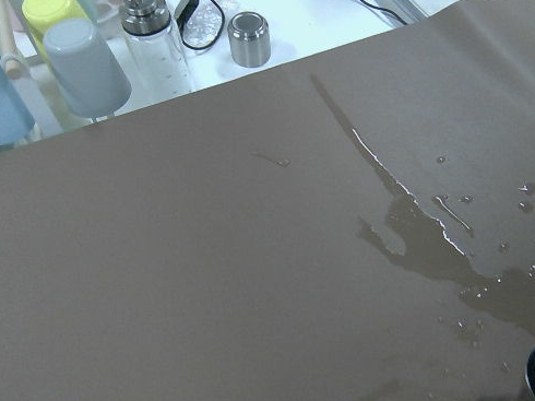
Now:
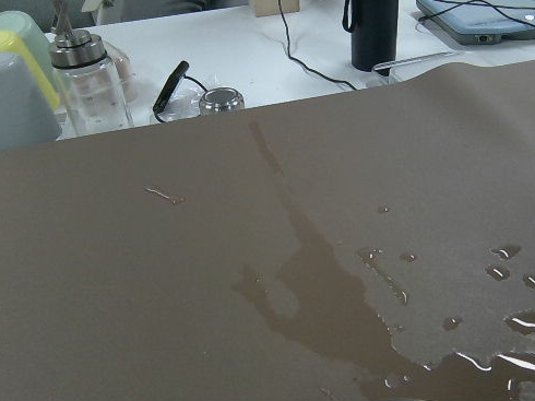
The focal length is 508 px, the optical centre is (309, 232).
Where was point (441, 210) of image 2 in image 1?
[481, 157]
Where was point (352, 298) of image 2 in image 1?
[438, 236]
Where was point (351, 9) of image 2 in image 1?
out of view
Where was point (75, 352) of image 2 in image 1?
[272, 295]
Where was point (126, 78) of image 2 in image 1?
out of view
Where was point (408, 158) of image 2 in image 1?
[447, 109]
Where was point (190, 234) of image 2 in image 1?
[308, 194]
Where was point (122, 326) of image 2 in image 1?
[294, 273]
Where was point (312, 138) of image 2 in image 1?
[367, 90]
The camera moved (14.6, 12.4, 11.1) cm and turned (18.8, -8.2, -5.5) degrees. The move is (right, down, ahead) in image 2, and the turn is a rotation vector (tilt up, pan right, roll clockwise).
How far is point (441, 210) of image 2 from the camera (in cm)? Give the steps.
Same point in image 1: (481, 157)
Lens distortion: small
With the camera's turn undone = (481, 157) rotated by (-18.8, 8.2, 5.5) degrees = (568, 348)
Shift in y = 348 − 210 = 138 px
Pixels from centre = 348 − 232 = 116 px
Depth = (focal length × move down − pixels from centre × move ahead) / shift = (508 × 12.4 − 116 × 11.1) / 138 = (6299.2 − 1287.6) / 138 = 5011.6 / 138 = 36.3 cm
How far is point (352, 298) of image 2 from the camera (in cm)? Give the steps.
Same point in image 1: (438, 236)
Lens distortion: small
With the camera's turn undone = (438, 236) rotated by (-18.8, 8.2, 5.5) degrees = (521, 432)
Shift in x = 521 − 352 = 169 px
Pixels from centre = 521 − 309 = 212 px
Depth = (focal length × move right − pixels from centre × move ahead) / shift = (508 × 14.6 − 212 × 11.1) / 169 = (7416.8 − 2353.2) / 169 = 5063.6 / 169 = 30.0 cm
